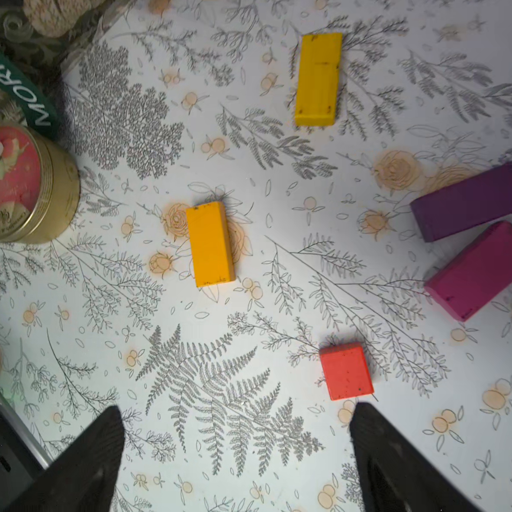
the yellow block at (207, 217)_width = 3.2 cm.
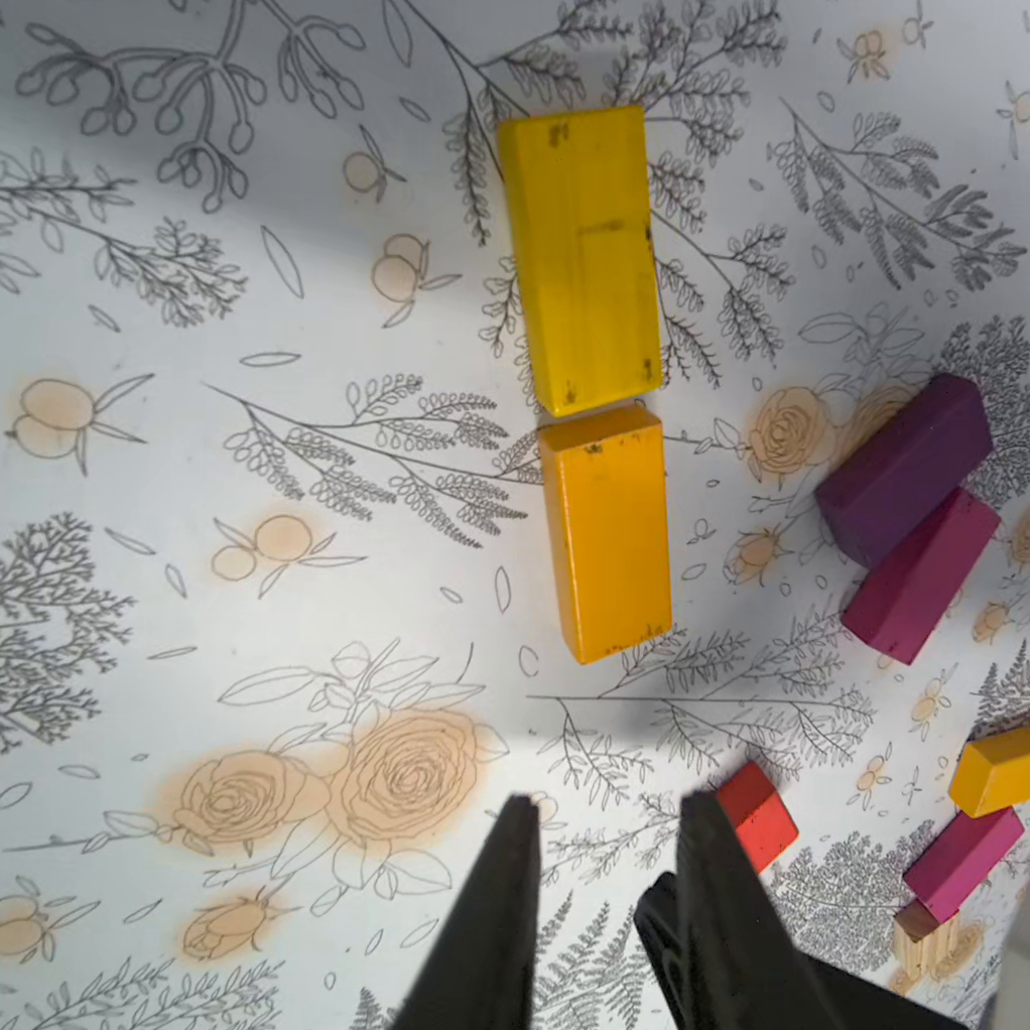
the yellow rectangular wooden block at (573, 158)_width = 3.1 cm.
